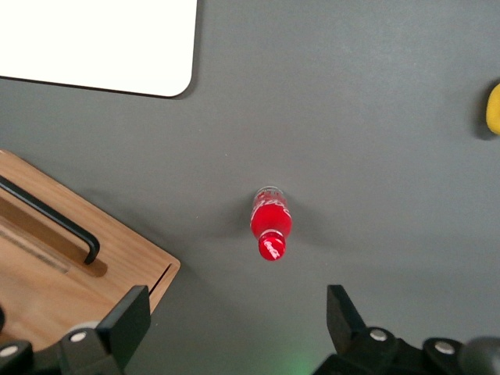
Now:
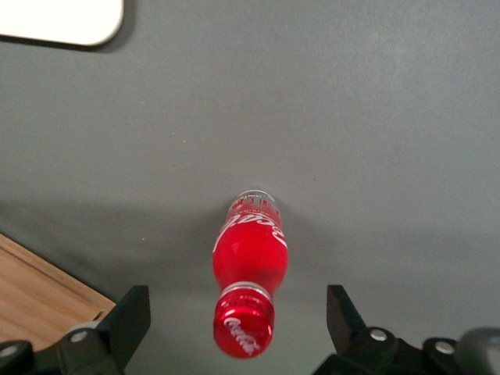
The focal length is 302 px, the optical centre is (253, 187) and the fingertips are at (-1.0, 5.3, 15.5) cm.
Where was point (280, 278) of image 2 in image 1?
[288, 232]
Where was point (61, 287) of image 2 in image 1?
[146, 246]
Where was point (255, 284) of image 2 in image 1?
[276, 231]
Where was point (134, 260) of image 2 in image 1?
[190, 231]
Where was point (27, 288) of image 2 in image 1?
[130, 245]
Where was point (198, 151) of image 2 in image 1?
[235, 162]
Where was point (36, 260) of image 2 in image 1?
[128, 230]
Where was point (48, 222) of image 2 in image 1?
[135, 205]
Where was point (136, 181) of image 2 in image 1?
[194, 180]
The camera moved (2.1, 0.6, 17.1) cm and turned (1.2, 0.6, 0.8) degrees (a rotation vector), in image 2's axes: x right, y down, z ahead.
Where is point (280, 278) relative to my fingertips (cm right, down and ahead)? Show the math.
Match in image 1: (288, 232)
Lens distortion: small
Without the rotation = (288, 232) rotated by (-1.2, -0.6, -0.8) degrees = (286, 238)
Disparity in y = 238 - 278 = -40 px
Pixels from centre = 238 - 187 = 51 px
Depth = (focal length · move down - pixels from centre · move ahead) / disparity = (302 · 0.6 - 51 · 17.1) / (-40) = (181.2 - 872.1) / (-40) = -690.9 / (-40) = 17.3 cm
Right of the camera = (x - centre x) · depth / focal length = (280 - 253) · 17.3 / 302 = 1.5 cm
Down from the camera = (y - centre y) · depth / focal length = (278 - 187) · 17.3 / 302 = 5.2 cm
From the fingertips = (right, down, depth) - fingertips = (1.5, 5.2, 17.3) - (-1.0, 5.3, 15.5) = (2.5, -0.1, 1.8) cm
Would the fingertips close on that exact spot? no
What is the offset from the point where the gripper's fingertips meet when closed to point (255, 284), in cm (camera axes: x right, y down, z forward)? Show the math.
Match in image 1: (276, 231)
Lens distortion: small
Without the rotation = (276, 231) rotated by (-1.2, -0.6, -0.8) degrees = (274, 237)
Disparity in y = 237 - 284 = -47 px
Pixels from centre = 237 - 187 = 50 px
Depth = (focal length · move down - pixels from centre · move ahead) / disparity = (302 · 0.6 - 50 · 17.1) / (-47) = (181.2 - 855) / (-47) = -673.8 / (-47) = 14.3 cm
Right of the camera = (x - centre x) · depth / focal length = (255 - 253) · 14.3 / 302 = 0.1 cm
Down from the camera = (y - centre y) · depth / focal length = (284 - 187) · 14.3 / 302 = 4.6 cm
From the fingertips = (right, down, depth) - fingertips = (0.1, 4.6, 14.3) - (-1.0, 5.3, 15.5) = (1.1, -0.7, -1.2) cm
Would the fingertips close on that exact spot? yes
